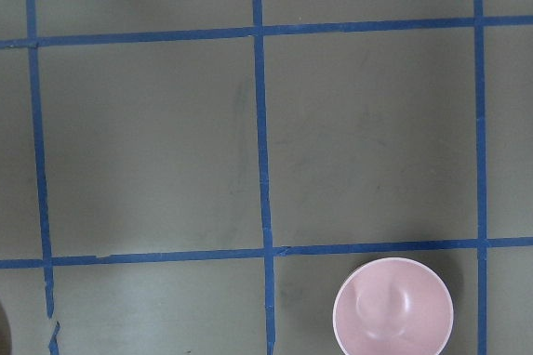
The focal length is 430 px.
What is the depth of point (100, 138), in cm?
46.6
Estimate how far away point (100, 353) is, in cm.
48.2
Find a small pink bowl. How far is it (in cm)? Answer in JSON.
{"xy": [393, 315], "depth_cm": 47.6}
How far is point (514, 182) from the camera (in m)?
0.47
